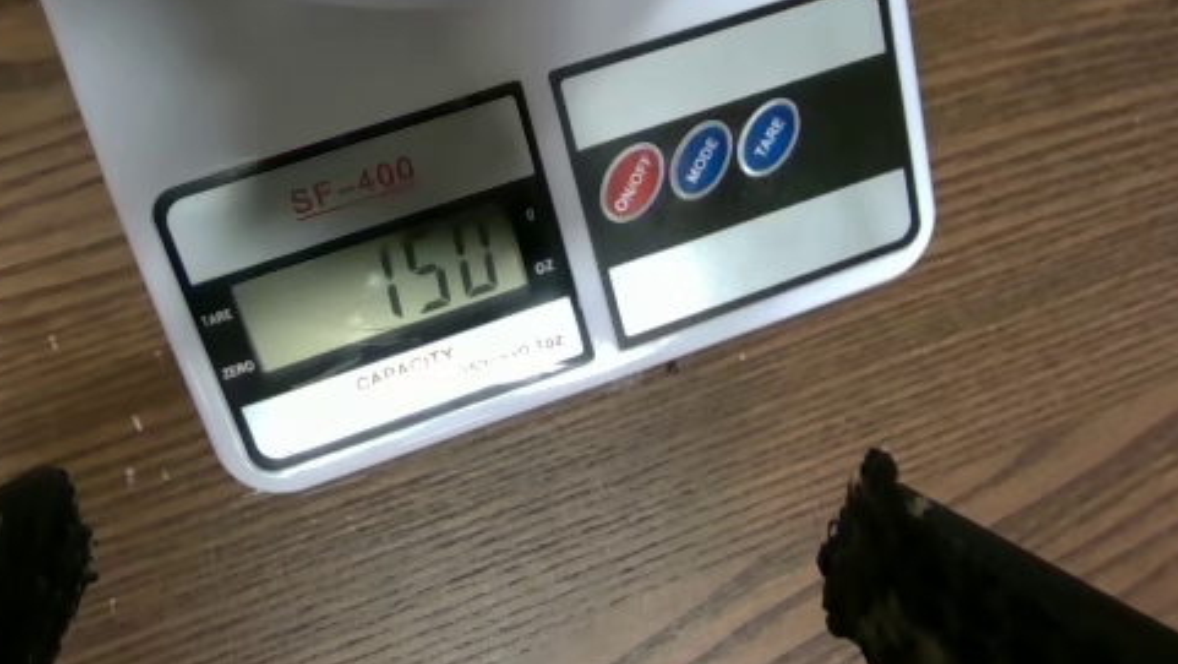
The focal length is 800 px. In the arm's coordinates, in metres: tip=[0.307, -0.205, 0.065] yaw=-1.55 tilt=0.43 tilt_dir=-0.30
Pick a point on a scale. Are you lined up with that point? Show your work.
Scale: pixel (476, 197)
Spot straight below the gripper: (428, 395)
Gap right in the picture ≈ 0.009 m
Gap up in the picture ≈ 0.038 m
Picture right, in the arm's axes = (cos(yaw), sin(yaw)) = (cos(-1.55), sin(-1.55)) = (0.021, -1.000)
Picture up, in the arm's axes = (-sin(yaw), cos(yaw)) = (1.000, 0.021)
Move = gap right × picture right + gap up × picture up = 0.009 × (0.021, -1.000) + 0.038 × (1.000, 0.021) = (0.038, -0.008) m
Goal = tip + move = (0.307, -0.205) + (0.038, -0.008) = (0.345, -0.213) m
Distance to move = √(0.038² + (-0.008)²) = 0.039 m
Lined up (within 0.02 m)? 0.039 ≥ 0.02, so no
